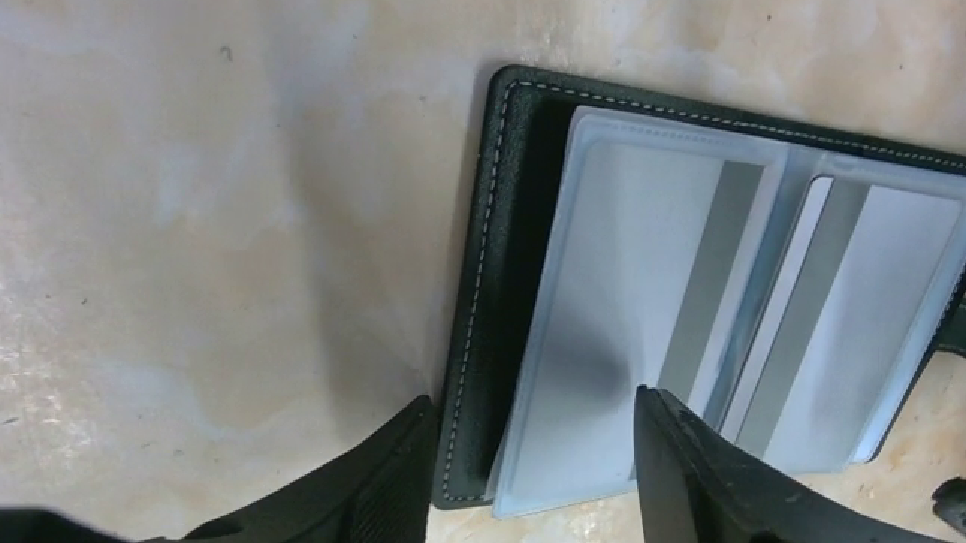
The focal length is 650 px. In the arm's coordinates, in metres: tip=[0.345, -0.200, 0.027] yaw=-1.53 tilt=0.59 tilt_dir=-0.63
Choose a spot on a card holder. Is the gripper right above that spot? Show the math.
Card holder: pixel (539, 97)
Going straight down, the gripper lands at: (536, 397)
Error right in the picture ≈ 0.002 m
Error up in the picture ≈ 0.066 m
Picture right, in the arm's axes = (cos(yaw), sin(yaw)) = (cos(-1.53), sin(-1.53)) = (0.041, -0.999)
Picture up, in the arm's axes = (-sin(yaw), cos(yaw)) = (0.999, 0.041)
Move = error right · picture right + error up · picture up = 0.002 · (0.041, -0.999) + 0.066 · (0.999, 0.041) = (0.066, 0.001) m
New position = tip + move = (0.345, -0.200) + (0.066, 0.001) = (0.411, -0.199) m
Distance to move = √(0.066² + 0.001²) = 0.066 m
Lined up (within 0.02 m)? 0.066 ≥ 0.02, so no
